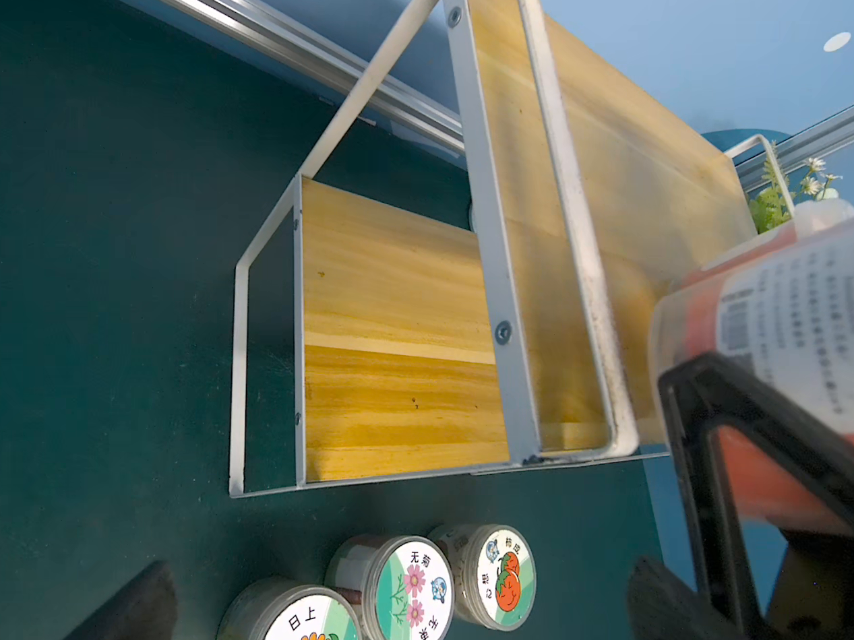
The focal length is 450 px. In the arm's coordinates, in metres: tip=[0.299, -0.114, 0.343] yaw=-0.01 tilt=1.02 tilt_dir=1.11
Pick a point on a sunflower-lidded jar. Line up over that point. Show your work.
Sunflower-lidded jar: at (287, 632)
Spot straight below the gripper: (152, 527)
Gap right in the image ≈ 0.080 m
Gap up in the image ≈ -0.059 m
Image right, in the arm's axes = (cos(yaw), sin(yaw)) = (cos(-0.01), sin(-0.01)) = (1.000, -0.010)
Image up, in the arm's axes = (-sin(yaw), cos(yaw)) = (0.010, 1.000)
Move = gap right × image right + gap up × image up = 0.080 × (1.000, -0.010) + (-0.059) × (0.010, 1.000) = (0.079, -0.060) m
New position = tip + move = (0.299, -0.114) + (0.079, -0.060) = (0.378, -0.174) m
Distance to move = √(0.079² + (-0.060)²) = 0.099 m
Lined up already (within 0.02 m)? 0.099 ≥ 0.02, so no
